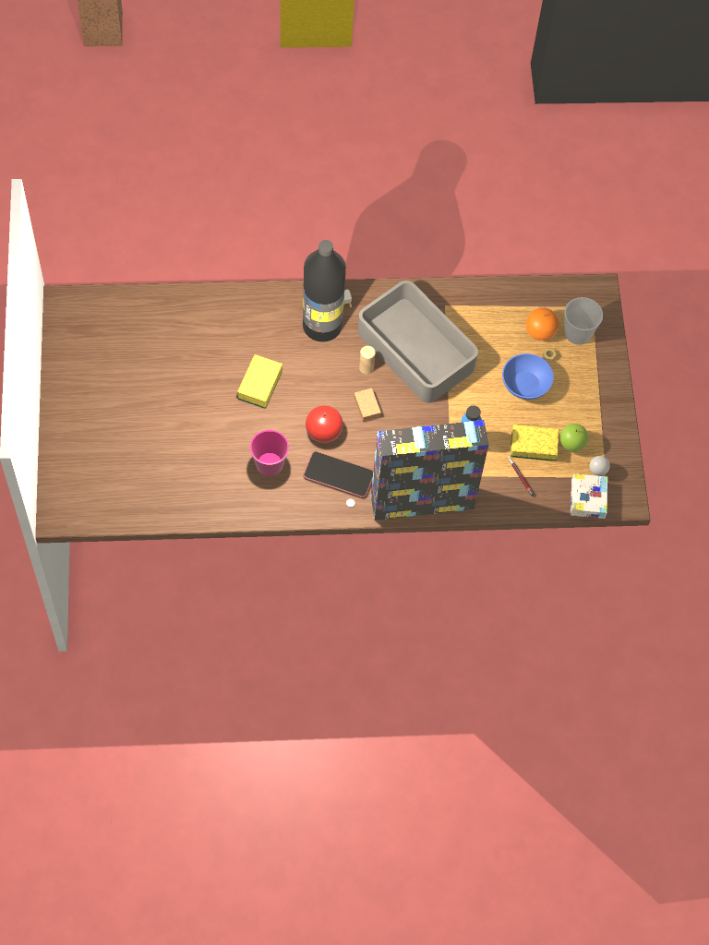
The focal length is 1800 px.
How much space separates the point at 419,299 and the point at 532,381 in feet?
1.004

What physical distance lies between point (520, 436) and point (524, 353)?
0.201 m

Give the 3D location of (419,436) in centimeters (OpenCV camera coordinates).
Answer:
(12.7, -7.1, 351.6)

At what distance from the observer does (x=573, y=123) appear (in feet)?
16.475

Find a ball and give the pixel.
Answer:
(599,465)

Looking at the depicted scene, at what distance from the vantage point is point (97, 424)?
3.833 meters

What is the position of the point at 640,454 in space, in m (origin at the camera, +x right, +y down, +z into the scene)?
(0.611, -0.039, 3.850)

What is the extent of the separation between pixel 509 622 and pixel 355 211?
1241mm

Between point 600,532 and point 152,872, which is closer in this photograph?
point 152,872

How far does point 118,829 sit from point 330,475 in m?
0.983

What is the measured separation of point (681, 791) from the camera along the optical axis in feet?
13.693

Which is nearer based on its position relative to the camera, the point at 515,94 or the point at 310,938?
the point at 310,938

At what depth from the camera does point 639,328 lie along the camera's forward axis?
4731 millimetres

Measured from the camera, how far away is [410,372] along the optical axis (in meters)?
3.843

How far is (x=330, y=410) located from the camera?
3.790 meters

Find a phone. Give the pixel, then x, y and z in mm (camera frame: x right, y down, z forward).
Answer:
(339, 474), at (-32, 5, 3792)

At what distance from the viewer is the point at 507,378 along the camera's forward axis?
3902mm

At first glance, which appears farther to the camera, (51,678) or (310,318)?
(51,678)

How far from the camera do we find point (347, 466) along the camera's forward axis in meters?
3.802
